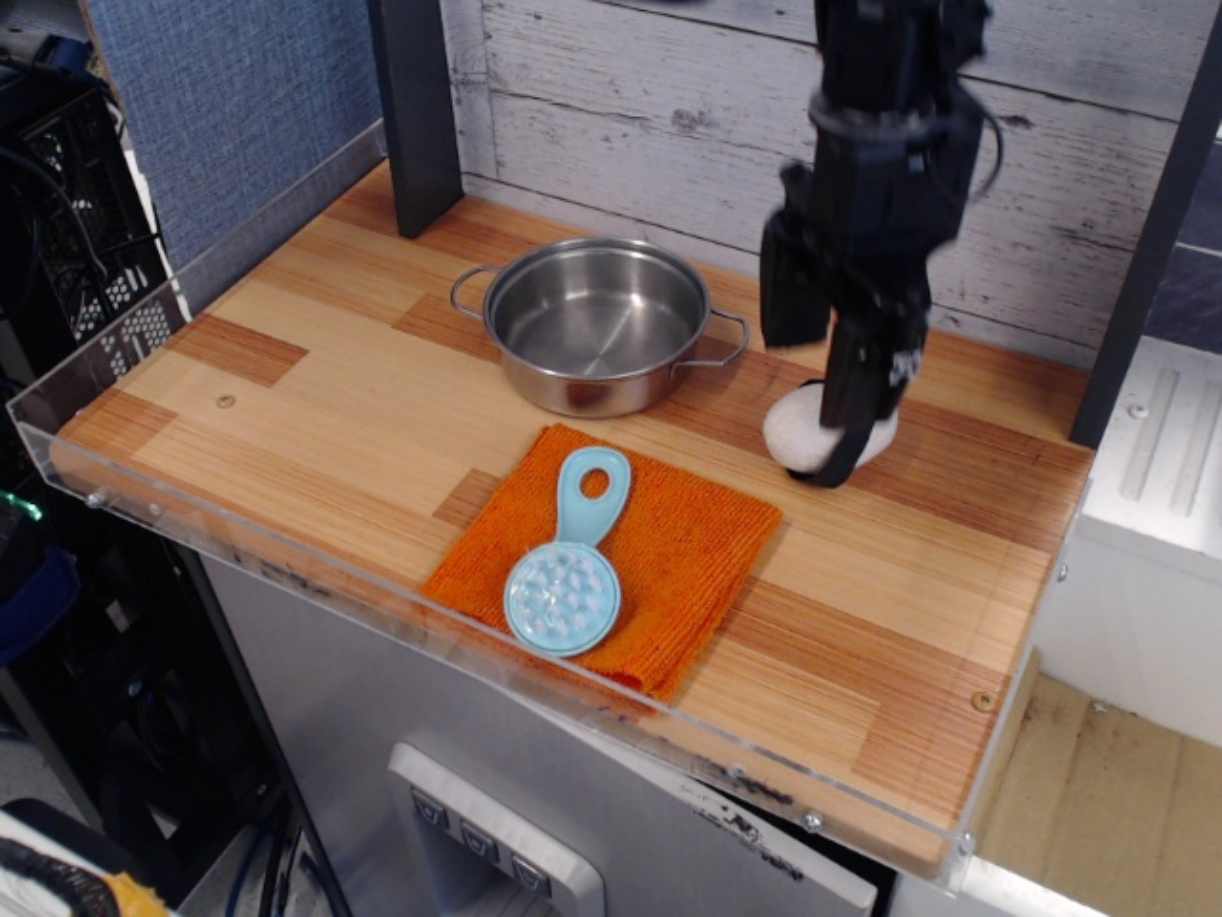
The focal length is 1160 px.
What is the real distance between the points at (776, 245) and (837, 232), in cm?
4.7
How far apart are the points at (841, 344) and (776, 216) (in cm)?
7.2
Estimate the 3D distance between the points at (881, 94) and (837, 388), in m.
0.099
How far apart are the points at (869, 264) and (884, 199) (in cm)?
2.2
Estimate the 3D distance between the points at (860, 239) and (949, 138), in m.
0.042
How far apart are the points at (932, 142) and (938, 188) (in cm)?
1.8
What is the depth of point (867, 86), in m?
0.362
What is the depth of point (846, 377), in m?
0.395
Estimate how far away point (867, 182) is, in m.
0.378
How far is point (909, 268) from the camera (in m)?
0.384
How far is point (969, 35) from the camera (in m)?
0.362
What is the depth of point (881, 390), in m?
0.413
